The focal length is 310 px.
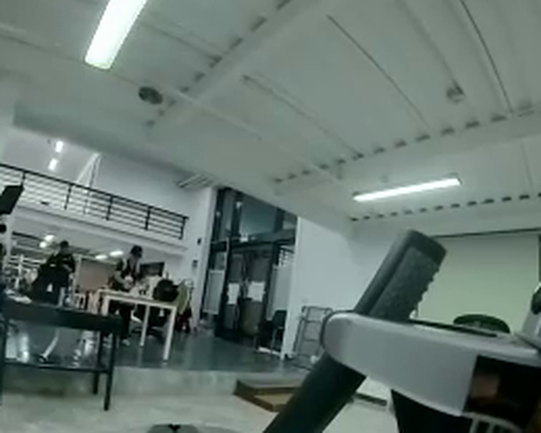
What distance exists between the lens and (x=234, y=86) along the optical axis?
2.645 m

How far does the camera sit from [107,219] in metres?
5.088

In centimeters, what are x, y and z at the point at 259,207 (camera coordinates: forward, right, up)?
(611.3, -20.9, 18.1)

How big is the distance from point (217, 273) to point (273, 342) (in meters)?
1.616

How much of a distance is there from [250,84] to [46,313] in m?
2.503

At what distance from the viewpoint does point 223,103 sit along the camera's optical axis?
9.376ft

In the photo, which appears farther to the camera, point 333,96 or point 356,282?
point 356,282

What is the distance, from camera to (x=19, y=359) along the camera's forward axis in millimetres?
1806

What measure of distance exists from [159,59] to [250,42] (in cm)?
76.7

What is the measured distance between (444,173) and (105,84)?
145.61 inches

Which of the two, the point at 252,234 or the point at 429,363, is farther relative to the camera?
the point at 252,234

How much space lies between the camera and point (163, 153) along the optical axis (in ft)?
10.832

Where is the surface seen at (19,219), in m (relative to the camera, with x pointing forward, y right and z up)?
(4.374, -4.304, 0.096)

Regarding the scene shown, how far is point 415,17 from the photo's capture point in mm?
1885

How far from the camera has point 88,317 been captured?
215.8cm

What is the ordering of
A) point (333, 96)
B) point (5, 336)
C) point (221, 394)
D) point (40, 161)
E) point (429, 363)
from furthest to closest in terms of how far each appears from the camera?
point (40, 161) → point (221, 394) → point (333, 96) → point (5, 336) → point (429, 363)

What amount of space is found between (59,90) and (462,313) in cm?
567.5

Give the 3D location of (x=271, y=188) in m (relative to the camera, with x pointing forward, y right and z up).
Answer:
(4.291, 0.019, 0.372)

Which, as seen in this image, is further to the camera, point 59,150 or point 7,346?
point 59,150

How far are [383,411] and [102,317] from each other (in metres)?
4.013

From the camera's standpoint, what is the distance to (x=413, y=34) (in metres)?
2.015

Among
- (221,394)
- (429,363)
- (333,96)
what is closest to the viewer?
(429,363)

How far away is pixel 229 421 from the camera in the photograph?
2611 millimetres
